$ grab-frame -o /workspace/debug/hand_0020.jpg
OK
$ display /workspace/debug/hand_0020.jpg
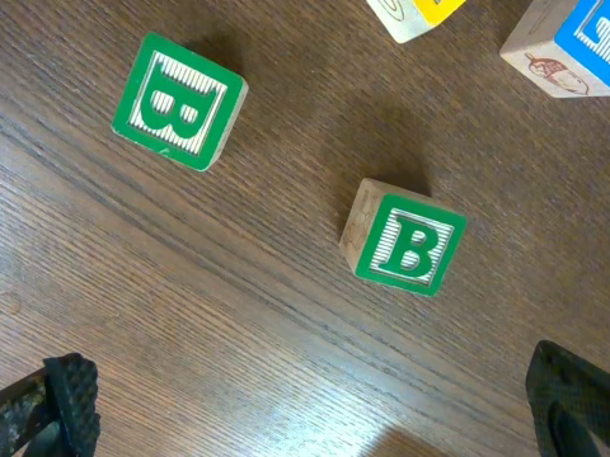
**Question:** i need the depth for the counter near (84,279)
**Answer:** 0.161 m.

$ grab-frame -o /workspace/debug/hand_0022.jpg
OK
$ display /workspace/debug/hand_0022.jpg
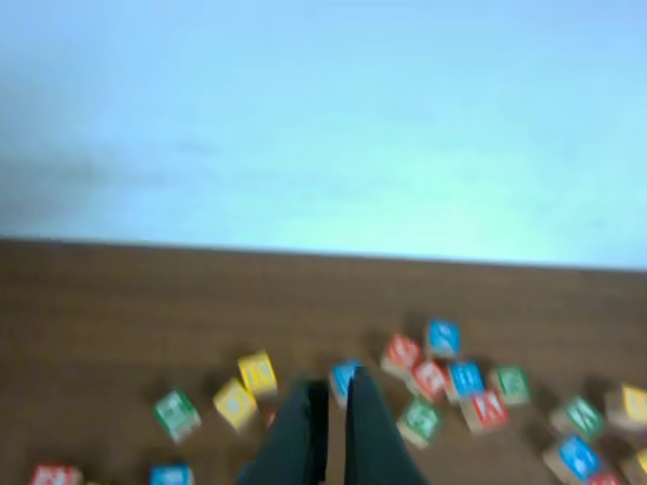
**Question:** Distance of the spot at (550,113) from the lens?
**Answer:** 0.377 m.

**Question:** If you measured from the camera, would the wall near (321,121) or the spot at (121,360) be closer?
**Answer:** The wall near (321,121).

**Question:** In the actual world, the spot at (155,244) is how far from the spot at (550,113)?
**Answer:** 0.453 m.

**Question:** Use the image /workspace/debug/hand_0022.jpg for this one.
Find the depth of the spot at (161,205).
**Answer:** 0.479 m.

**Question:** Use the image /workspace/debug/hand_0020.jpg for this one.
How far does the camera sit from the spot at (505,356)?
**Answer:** 0.186 m.

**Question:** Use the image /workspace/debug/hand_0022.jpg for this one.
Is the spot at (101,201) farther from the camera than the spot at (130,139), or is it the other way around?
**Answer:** The spot at (101,201).

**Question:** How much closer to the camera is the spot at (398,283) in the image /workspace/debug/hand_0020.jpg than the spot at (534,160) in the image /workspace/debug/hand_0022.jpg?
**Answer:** 0.285 m.

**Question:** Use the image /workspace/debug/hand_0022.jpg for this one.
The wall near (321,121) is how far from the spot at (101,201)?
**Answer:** 0.263 m.

